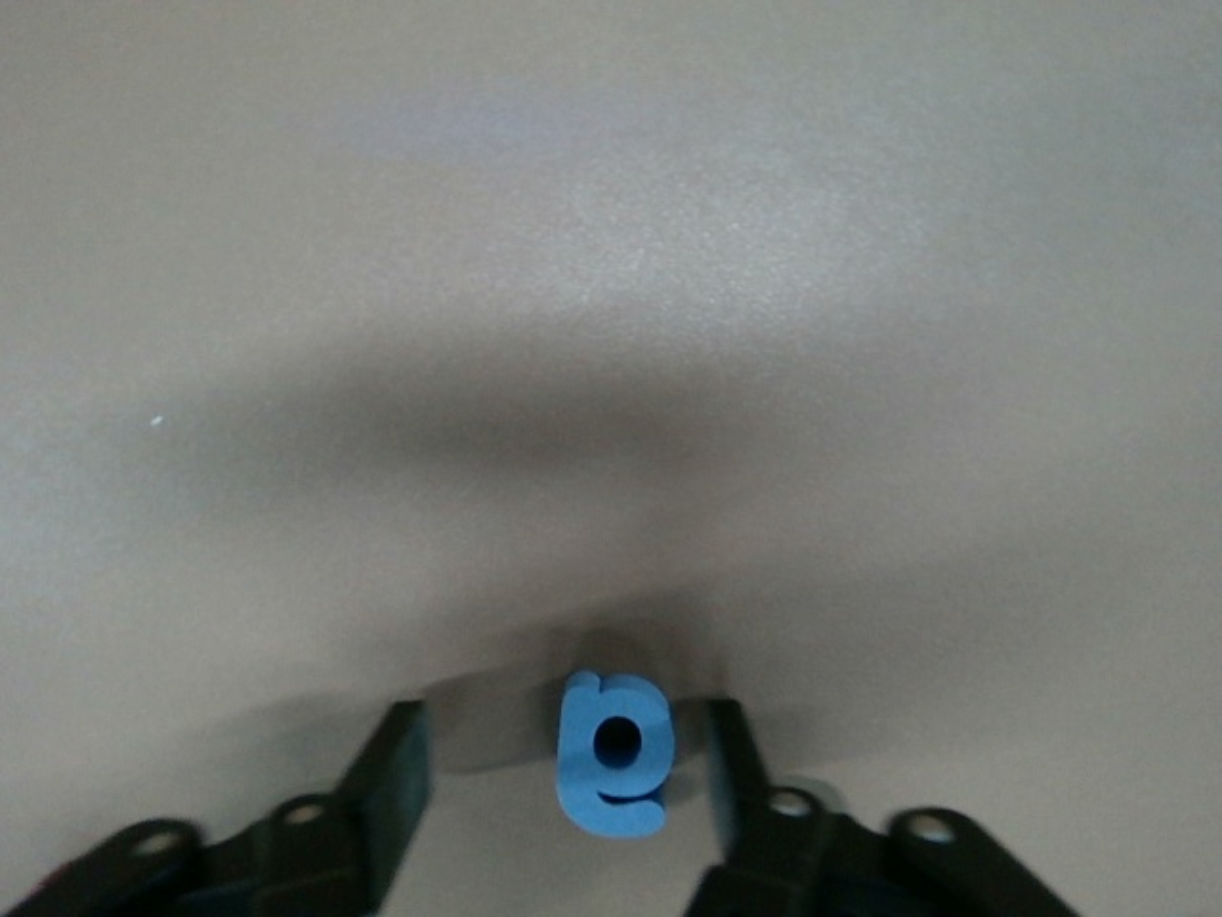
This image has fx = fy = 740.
(1) What width must the gripper clear to close on the blue letter located at (617, 734)?
Solution: 23 millimetres.
(2) Quick one: depth of the blue letter located at (617, 734)?
Solution: 154 millimetres.
(3) longest dimension the blue letter located at (617, 734)
Solution: 33 millimetres.
